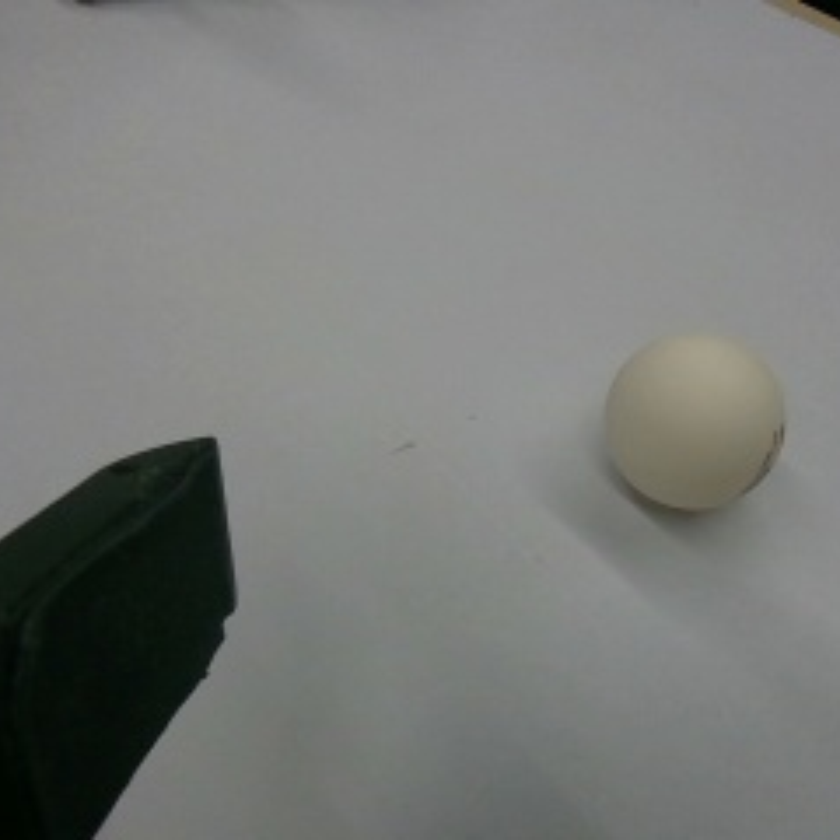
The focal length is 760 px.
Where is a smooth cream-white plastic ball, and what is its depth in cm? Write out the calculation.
Position in the image: (698, 393)
Endpoints: (607, 423), (782, 423)
Span in the image = 782 - 607 = 175 px
Actual span: about 3.7 cm
Distance from the camera = focal length * actual span / span in the image = 760 * 3.7 / 175 = 16.1 cm
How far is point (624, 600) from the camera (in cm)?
16.1
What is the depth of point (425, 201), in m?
0.25
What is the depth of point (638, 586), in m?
0.16
